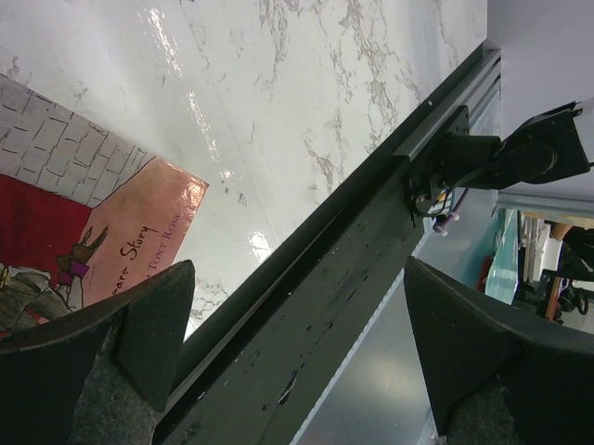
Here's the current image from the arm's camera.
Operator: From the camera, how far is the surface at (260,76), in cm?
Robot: 21.7 cm
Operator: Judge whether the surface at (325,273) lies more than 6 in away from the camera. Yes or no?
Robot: Yes
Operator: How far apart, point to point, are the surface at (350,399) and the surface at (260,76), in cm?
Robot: 31.7 cm
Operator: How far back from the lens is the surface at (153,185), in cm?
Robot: 16.1 cm
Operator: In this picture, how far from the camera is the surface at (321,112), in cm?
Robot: 26.7 cm
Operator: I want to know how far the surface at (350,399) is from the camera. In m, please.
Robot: 0.370 m
